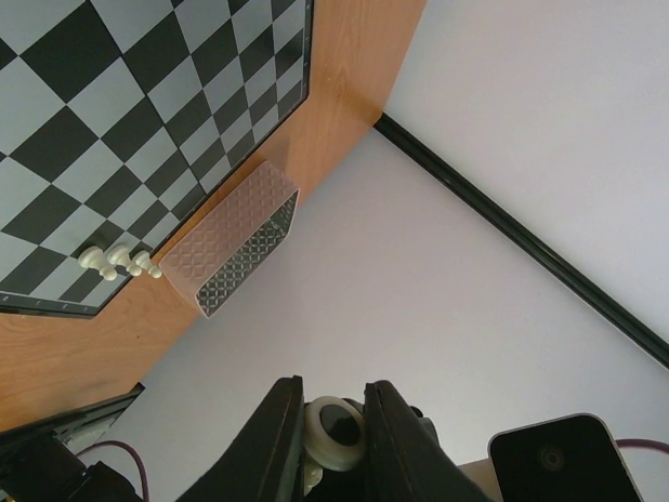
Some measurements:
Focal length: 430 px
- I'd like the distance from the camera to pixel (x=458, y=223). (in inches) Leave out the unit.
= 36.1
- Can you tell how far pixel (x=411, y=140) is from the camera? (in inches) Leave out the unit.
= 36.4
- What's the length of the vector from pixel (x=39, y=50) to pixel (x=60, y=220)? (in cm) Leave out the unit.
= 10.3
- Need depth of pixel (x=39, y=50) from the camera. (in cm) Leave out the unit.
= 15.2
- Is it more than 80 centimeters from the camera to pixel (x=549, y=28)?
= no
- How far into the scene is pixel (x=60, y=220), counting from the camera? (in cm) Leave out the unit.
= 22.7
